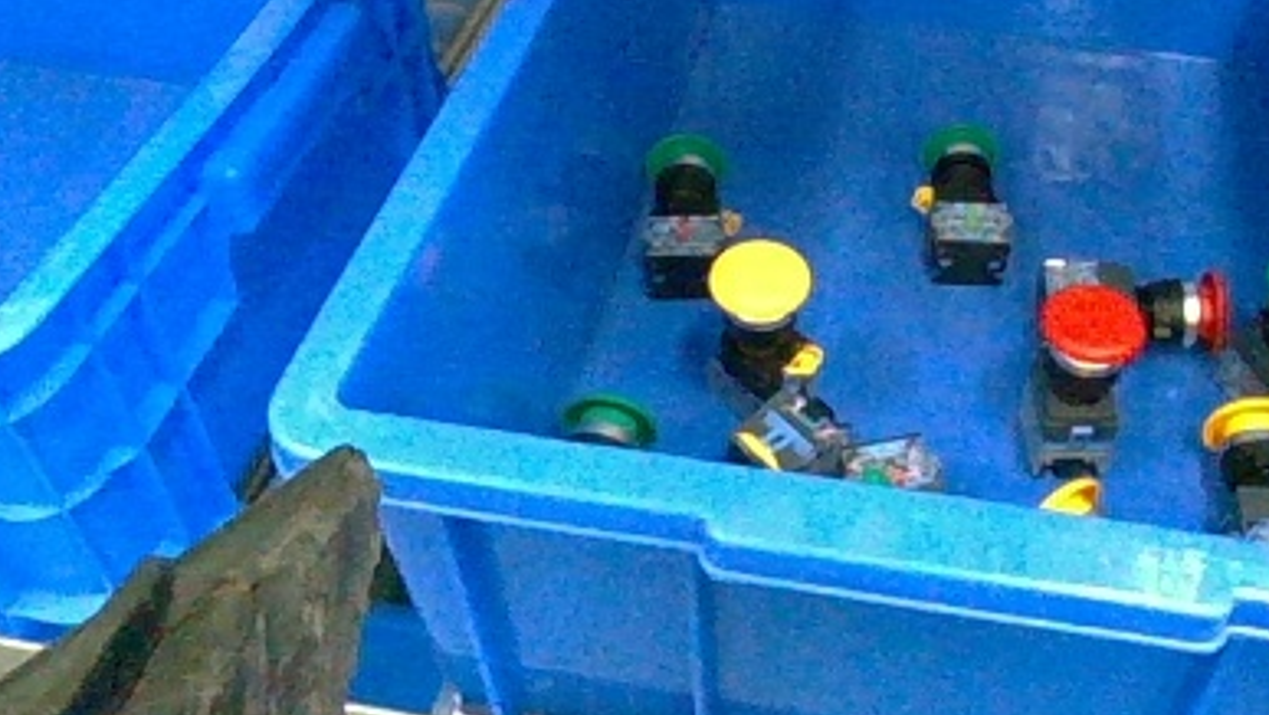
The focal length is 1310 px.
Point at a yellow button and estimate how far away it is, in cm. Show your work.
Pixel: (759, 277)
Edges: (709, 283), (811, 283)
Apparent size = 811 - 709 = 102 px
Real size ≈ 4.1 cm
Depth = focal length * real size / apparent size = 1310 * 4.1 / 102 = 52.7 cm
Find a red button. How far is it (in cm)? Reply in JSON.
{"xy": [1087, 326], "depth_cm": 51.9}
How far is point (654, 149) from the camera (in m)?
0.623
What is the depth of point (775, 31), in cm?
75.3
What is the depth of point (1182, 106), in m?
0.704
